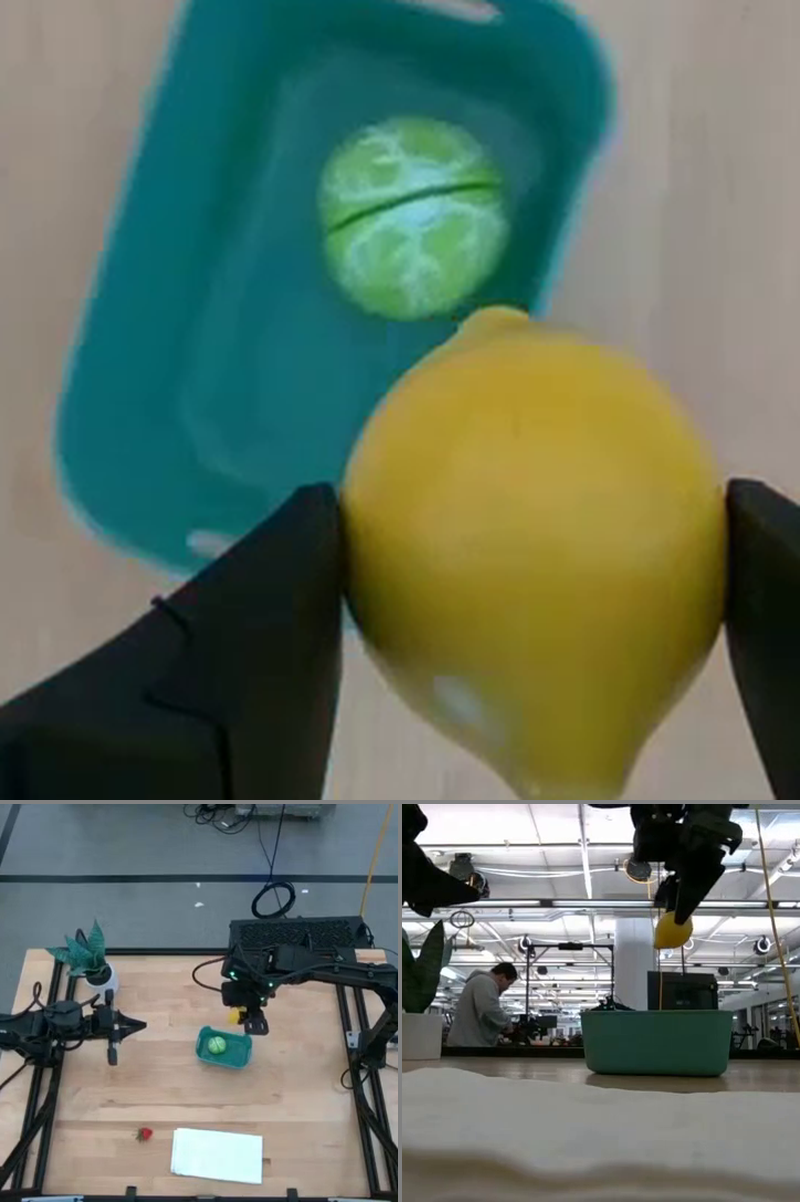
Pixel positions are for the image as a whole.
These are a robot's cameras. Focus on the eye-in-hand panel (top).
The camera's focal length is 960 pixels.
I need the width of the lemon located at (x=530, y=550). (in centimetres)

4.2 cm

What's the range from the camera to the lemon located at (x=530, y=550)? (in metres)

0.090 m

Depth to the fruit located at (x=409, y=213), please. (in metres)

0.234 m

